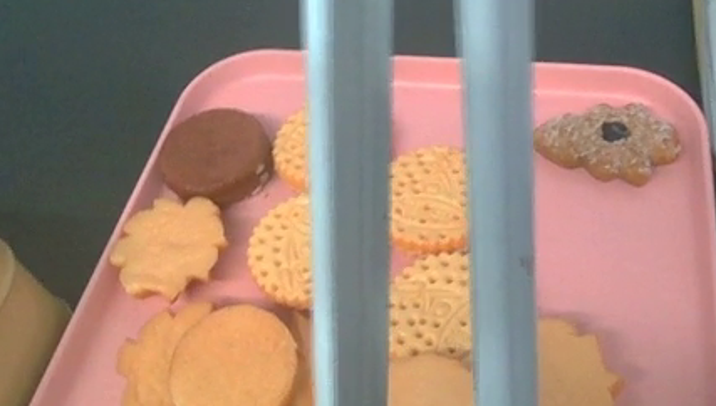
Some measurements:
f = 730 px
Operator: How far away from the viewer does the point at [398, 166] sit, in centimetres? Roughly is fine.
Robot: 28 centimetres, roughly.
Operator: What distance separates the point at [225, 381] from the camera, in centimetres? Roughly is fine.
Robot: Roughly 23 centimetres from the viewpoint.
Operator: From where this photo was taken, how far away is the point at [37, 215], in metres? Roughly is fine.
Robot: About 0.31 metres.
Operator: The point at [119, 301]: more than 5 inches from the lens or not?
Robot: Yes
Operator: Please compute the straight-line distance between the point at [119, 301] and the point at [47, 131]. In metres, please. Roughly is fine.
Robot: roughly 0.11 metres
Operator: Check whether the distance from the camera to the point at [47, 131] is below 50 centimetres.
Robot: Yes
